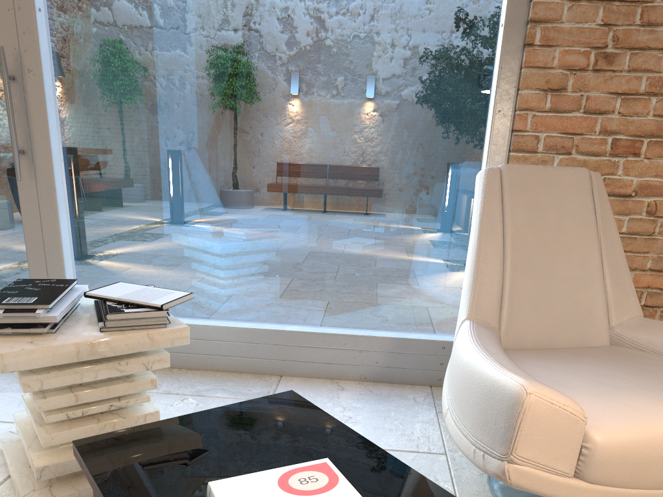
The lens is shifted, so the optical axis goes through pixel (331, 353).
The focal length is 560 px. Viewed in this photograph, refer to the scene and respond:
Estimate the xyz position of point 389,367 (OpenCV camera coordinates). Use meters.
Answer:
(0.27, 0.07, 2.60)

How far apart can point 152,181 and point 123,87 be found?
38cm

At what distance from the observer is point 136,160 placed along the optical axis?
8.02ft

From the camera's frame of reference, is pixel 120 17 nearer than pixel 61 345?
No

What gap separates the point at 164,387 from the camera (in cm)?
247

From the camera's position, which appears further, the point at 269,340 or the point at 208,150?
the point at 269,340

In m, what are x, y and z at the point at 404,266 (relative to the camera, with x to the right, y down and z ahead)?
(0.32, -0.39, 2.51)

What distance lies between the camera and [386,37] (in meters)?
2.22

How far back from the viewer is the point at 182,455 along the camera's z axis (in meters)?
1.27

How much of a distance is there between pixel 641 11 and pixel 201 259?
1.96 metres

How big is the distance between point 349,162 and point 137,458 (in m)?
1.62

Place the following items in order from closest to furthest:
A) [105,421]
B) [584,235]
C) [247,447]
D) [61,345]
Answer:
[247,447]
[61,345]
[105,421]
[584,235]

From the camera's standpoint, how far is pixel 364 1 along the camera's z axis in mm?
2181

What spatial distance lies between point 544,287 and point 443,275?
25.2 inches

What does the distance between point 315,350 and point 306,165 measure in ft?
2.67

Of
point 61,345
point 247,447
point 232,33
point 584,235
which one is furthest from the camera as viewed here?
point 232,33

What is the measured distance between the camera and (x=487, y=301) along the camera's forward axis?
73.2 inches

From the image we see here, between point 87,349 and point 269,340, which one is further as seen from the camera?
point 269,340

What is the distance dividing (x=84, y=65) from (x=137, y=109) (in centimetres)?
27

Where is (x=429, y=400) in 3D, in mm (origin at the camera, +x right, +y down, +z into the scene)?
(429, 204, 2467)

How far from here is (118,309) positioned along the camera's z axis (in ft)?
5.24

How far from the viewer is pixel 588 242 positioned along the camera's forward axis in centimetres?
195

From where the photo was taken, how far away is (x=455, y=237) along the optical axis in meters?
2.45
